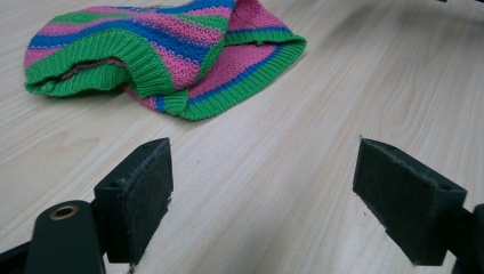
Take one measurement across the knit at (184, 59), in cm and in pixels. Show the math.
Real size: about 21.7 cm
Endpoints: (25, 59), (296, 59)
Size in the image = 296 - 25 = 271 px
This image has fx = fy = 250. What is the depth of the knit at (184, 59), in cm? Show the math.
Depth = focal length * real size / size in the image = 250 * 21.7 / 271 = 20.0 cm
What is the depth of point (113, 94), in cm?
19.4
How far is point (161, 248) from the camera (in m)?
0.132
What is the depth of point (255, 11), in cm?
25.0
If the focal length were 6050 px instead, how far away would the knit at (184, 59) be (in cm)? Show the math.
Depth = focal length * real size / size in the image = 6050 * 21.7 / 271 = 484.4 cm
